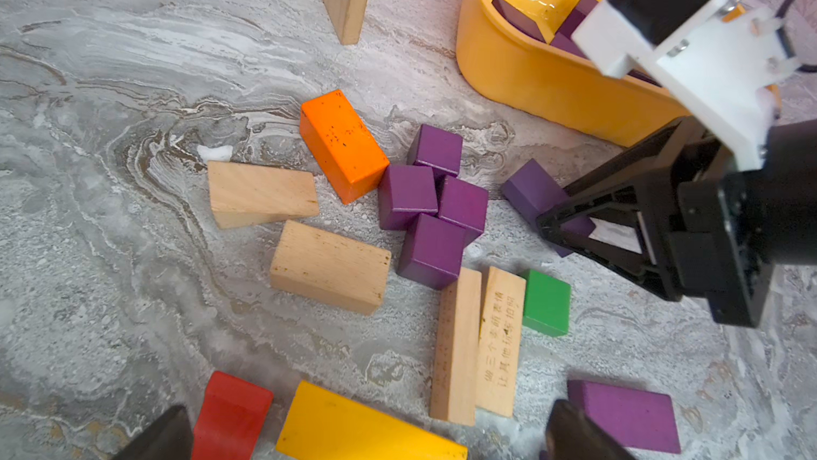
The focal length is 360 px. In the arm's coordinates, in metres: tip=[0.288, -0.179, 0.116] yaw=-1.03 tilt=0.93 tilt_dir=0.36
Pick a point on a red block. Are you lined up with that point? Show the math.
Red block: pixel (224, 450)
Spot straight below the gripper: (327, 409)
Error right in the image ≈ -0.046 m
Error up in the image ≈ -0.016 m
Image right, in the arm's axes = (cos(yaw), sin(yaw)) = (cos(-1.03), sin(-1.03)) = (0.515, -0.857)
Image up, in the arm's axes = (-sin(yaw), cos(yaw)) = (0.857, 0.515)
Move = error right × image right + error up × image up = -0.046 × (0.515, -0.857) + (-0.016) × (0.857, 0.515) = (-0.037, 0.031) m
Goal = tip + move = (0.288, -0.179) + (-0.037, 0.031) = (0.251, -0.148) m
Distance to move = √((-0.037)² + 0.031²) = 0.048 m
Lined up (within 0.02 m)? 0.048 ≥ 0.02, so no
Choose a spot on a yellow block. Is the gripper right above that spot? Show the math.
Yellow block: pixel (373, 447)
Spot straight below the gripper: (327, 409)
Error right in the image ≈ 0.023 m
Error up in the image ≈ -0.016 m
Image right, in the arm's axes = (cos(yaw), sin(yaw)) = (cos(-1.03), sin(-1.03)) = (0.515, -0.857)
Image up, in the arm's axes = (-sin(yaw), cos(yaw)) = (0.857, 0.515)
Move = error right × image right + error up × image up = 0.023 × (0.515, -0.857) + (-0.016) × (0.857, 0.515) = (-0.002, -0.028) m
Goal = tip + move = (0.288, -0.179) + (-0.002, -0.028) = (0.286, -0.207) m
Distance to move = √((-0.002)² + (-0.028)²) = 0.028 m
Lined up (within 0.02 m)? 0.028 ≥ 0.02, so no
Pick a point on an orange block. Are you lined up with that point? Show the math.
Orange block: pixel (341, 145)
Spot straight below the gripper: (327, 409)
Error right in the image ≈ 0.001 m
Error up in the image ≈ 0.134 m
Image right, in the arm's axes = (cos(yaw), sin(yaw)) = (cos(-1.03), sin(-1.03)) = (0.515, -0.857)
Image up, in the arm's axes = (-sin(yaw), cos(yaw)) = (0.857, 0.515)
Move = error right × image right + error up × image up = 0.001 × (0.515, -0.857) + 0.134 × (0.857, 0.515) = (0.115, 0.068) m
Goal = tip + move = (0.288, -0.179) + (0.115, 0.068) = (0.403, -0.111) m
Distance to move = √(0.115² + 0.068²) = 0.134 m
Lined up (within 0.02 m)? 0.134 ≥ 0.02, so no
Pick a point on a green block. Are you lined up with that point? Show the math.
Green block: pixel (547, 301)
Spot straight below the gripper: (327, 409)
Error right in the image ≈ 0.133 m
Error up in the image ≈ 0.054 m
Image right, in the arm's axes = (cos(yaw), sin(yaw)) = (cos(-1.03), sin(-1.03)) = (0.515, -0.857)
Image up, in the arm's axes = (-sin(yaw), cos(yaw)) = (0.857, 0.515)
Move = error right × image right + error up × image up = 0.133 × (0.515, -0.857) + 0.054 × (0.857, 0.515) = (0.115, -0.086) m
Goal = tip + move = (0.288, -0.179) + (0.115, -0.086) = (0.403, -0.265) m
Distance to move = √(0.115² + (-0.086)²) = 0.144 m
Lined up (within 0.02 m)? 0.144 ≥ 0.02, so no
